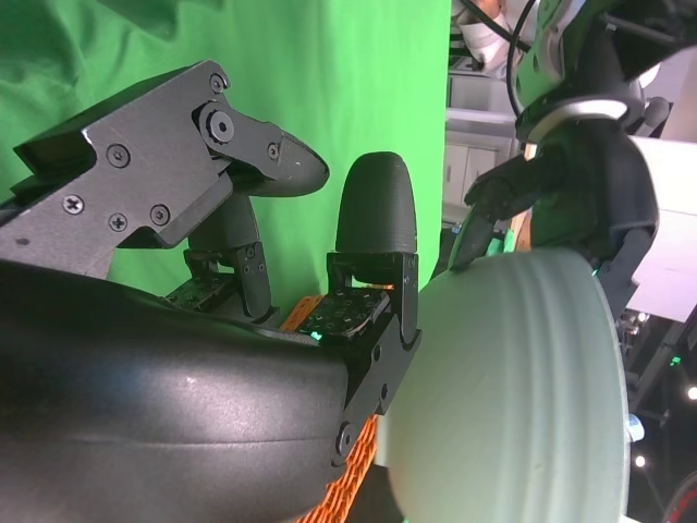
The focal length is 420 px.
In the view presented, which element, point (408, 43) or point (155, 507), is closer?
point (155, 507)

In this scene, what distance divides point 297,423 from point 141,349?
1.53 inches

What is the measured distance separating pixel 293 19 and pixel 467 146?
193.2 cm

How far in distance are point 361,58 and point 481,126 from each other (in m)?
1.84

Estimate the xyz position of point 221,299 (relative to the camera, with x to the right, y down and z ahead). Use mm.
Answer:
(-51, 15, 163)

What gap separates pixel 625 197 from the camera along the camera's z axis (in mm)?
243

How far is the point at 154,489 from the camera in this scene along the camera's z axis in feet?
0.23

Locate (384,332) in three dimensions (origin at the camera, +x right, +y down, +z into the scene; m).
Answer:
(0.010, 0.024, 0.138)

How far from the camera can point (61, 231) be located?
77 millimetres

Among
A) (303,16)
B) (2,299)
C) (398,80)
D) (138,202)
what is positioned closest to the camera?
(2,299)

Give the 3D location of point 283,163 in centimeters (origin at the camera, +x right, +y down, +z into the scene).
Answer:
(-2.3, -3.1, 13.6)

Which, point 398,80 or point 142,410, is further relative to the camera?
point 398,80

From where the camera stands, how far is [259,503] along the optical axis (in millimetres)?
86

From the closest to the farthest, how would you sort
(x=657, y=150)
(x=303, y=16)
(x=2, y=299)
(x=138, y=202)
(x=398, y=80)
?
(x=2, y=299)
(x=138, y=202)
(x=303, y=16)
(x=398, y=80)
(x=657, y=150)

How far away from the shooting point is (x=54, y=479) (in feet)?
0.20

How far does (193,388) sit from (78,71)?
0.540 feet

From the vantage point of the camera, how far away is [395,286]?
0.16 m

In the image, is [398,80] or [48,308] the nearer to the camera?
[48,308]

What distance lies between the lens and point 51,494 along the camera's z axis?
0.198ft

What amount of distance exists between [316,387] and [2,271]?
2.45 inches

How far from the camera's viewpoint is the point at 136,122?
0.09 meters

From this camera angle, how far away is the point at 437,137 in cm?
67.5

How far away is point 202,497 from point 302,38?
1.016 ft
